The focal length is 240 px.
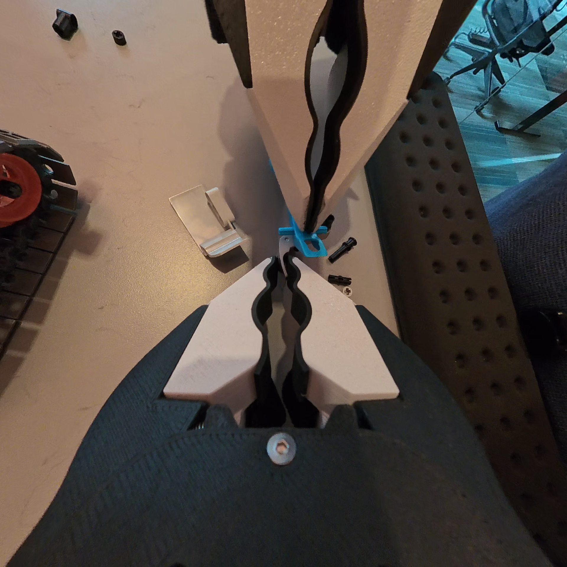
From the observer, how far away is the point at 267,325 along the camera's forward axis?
0.150 meters

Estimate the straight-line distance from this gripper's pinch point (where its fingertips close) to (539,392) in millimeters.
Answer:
207

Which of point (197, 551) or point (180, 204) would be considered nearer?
point (197, 551)

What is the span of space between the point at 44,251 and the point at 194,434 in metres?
0.140

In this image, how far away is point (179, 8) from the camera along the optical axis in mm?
186

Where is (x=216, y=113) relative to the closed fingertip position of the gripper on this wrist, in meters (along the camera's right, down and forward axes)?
(-0.049, -0.109, 0.023)

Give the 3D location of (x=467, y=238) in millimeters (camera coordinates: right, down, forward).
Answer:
(143, -35, 185)

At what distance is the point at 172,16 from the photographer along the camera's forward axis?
0.601ft

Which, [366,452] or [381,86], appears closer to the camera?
[366,452]

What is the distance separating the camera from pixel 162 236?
146 millimetres

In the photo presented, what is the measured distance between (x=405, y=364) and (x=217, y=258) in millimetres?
120

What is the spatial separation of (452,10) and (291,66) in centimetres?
5.0

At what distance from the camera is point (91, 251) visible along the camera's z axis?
134 mm

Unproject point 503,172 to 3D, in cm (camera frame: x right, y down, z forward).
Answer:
(184.4, -93.4, 199.8)

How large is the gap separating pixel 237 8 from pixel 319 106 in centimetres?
15.5

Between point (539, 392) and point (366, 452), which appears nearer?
point (366, 452)

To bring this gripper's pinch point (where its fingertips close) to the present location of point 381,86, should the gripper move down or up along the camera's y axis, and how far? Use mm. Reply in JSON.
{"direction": "up", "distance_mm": 53}

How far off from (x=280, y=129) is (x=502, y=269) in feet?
0.671

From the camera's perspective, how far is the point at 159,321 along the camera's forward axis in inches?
5.34

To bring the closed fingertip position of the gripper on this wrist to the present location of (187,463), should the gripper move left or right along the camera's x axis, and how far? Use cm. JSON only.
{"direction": "left", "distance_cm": 1.9}

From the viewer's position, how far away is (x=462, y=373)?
0.156m

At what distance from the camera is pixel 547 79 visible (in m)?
2.481

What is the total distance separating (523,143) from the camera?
2.162 meters

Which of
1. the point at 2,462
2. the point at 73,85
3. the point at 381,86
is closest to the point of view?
the point at 381,86

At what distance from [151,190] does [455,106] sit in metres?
2.818

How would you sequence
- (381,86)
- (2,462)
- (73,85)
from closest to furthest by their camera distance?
1. (381,86)
2. (2,462)
3. (73,85)

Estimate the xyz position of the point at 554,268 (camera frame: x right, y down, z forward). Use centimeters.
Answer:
(18.2, -1.0, 16.0)
